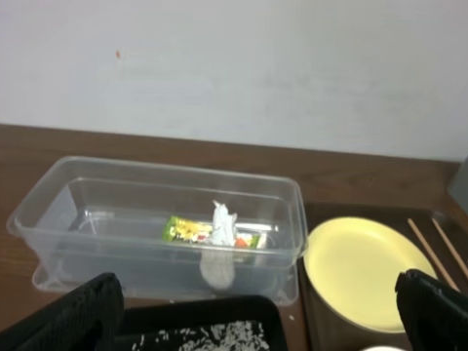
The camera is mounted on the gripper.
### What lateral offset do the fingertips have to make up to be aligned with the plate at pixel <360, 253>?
15.3 cm right.

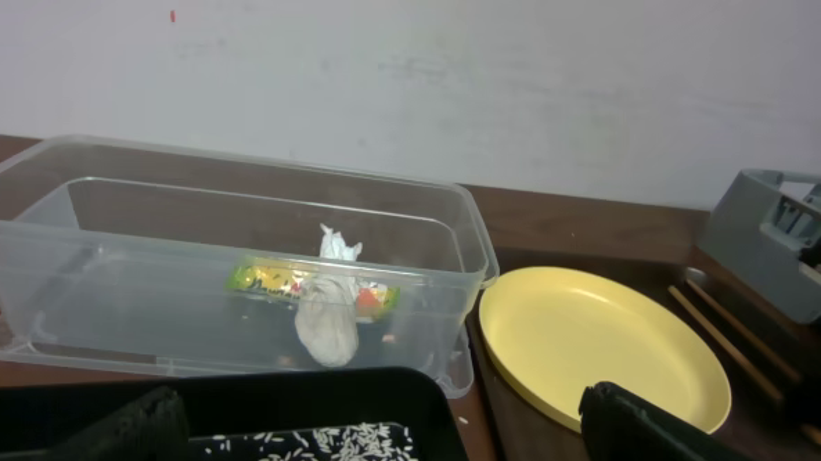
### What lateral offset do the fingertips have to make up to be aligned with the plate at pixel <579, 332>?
16.7 cm right.

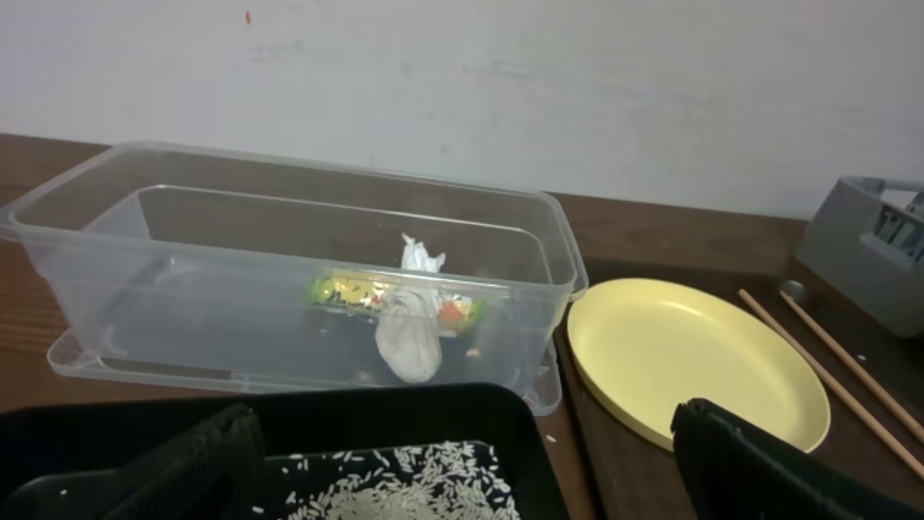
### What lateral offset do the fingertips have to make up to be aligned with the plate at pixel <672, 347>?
16.7 cm right.

